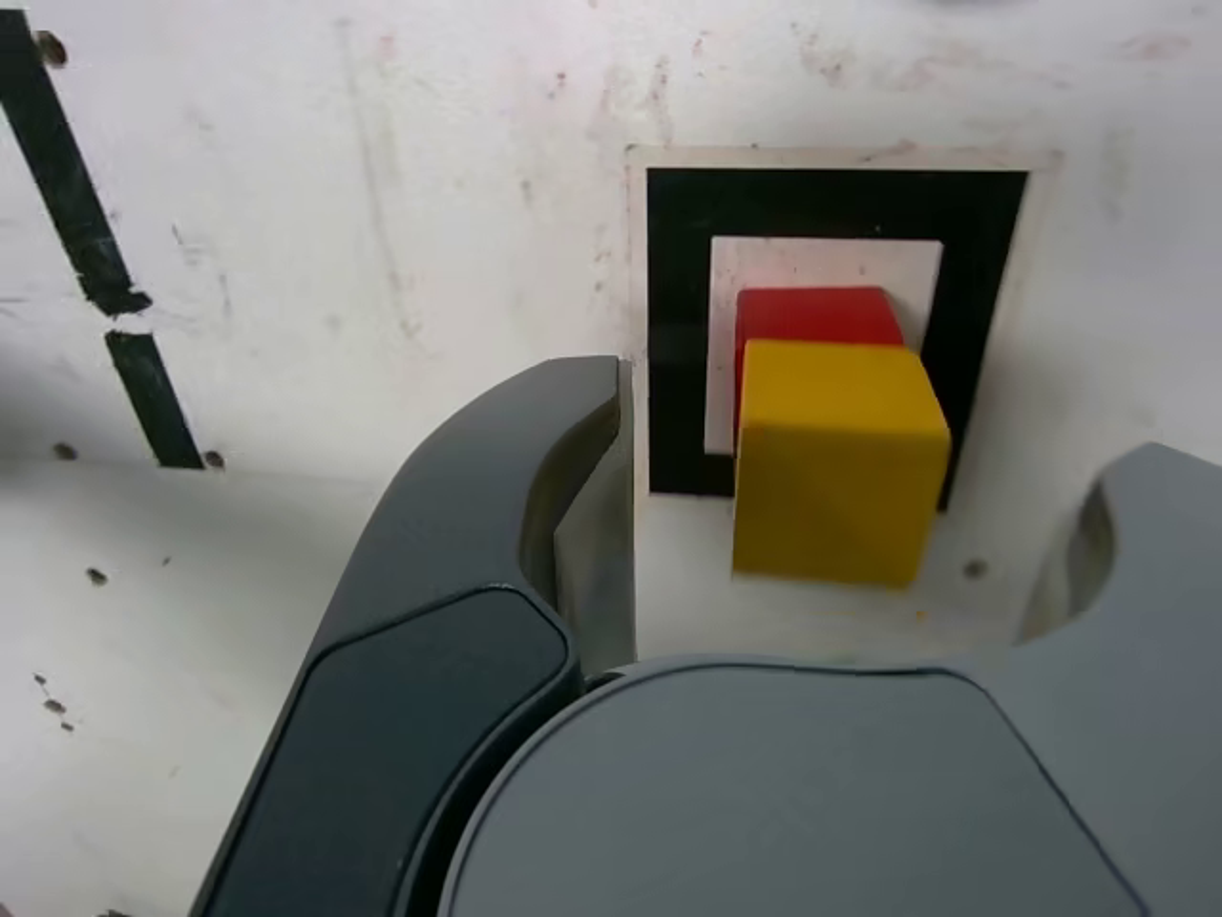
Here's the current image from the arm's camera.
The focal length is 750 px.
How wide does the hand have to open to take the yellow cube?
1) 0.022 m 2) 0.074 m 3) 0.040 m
3) 0.040 m
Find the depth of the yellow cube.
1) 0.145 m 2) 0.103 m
1) 0.145 m
